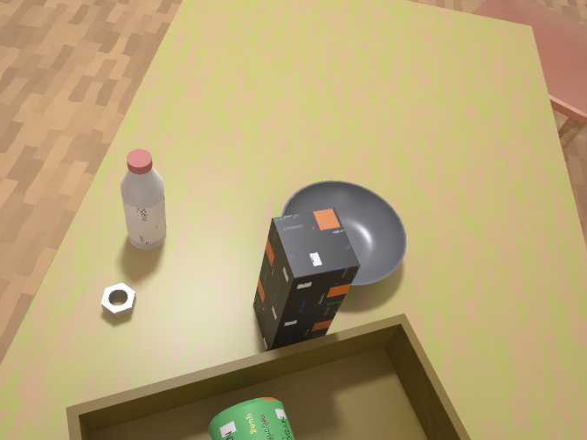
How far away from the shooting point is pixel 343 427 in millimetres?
631

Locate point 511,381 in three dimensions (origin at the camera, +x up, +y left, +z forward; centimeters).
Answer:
(-21.4, -28.7, 70.7)

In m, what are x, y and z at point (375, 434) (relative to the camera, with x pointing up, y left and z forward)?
(-0.257, -0.097, 0.632)

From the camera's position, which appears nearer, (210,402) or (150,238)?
(210,402)

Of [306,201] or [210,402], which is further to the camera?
[306,201]

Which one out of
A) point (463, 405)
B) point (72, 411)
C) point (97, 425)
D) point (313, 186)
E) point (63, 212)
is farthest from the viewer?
point (63, 212)

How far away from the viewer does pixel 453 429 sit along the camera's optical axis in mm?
582

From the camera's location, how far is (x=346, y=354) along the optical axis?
67.4 centimetres

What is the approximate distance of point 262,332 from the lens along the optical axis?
2.225ft

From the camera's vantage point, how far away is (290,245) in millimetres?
532

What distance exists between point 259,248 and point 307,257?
0.812ft

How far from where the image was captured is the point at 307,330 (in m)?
0.63

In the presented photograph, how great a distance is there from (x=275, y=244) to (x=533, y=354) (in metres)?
0.42

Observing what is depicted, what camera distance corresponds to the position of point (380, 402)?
2.153ft

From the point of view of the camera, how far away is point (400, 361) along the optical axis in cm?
66.6

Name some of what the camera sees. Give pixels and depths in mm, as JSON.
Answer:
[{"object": "box", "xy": [303, 277], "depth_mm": 514}, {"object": "bottle", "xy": [143, 201], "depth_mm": 646}, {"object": "nut", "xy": [115, 293], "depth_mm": 675}]

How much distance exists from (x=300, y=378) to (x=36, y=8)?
1.95 m

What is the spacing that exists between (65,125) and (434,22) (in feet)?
3.78
